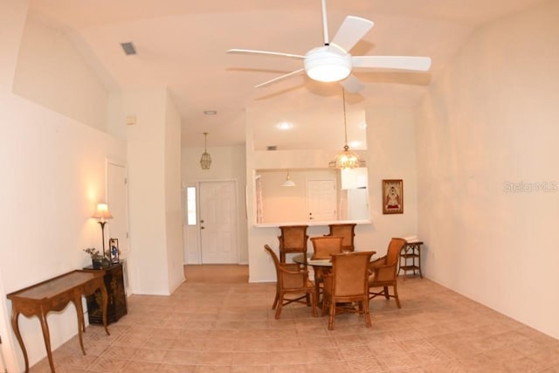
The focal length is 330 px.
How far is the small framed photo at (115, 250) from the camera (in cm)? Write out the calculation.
Endpoints: (114, 238), (114, 263)
Physical size: about 33.5 cm
Size in the image = 263 - 238 = 25 px
Distance from the camera = focal length * physical size / size in the image = 330 * 33.5 / 25 = 442.2 cm
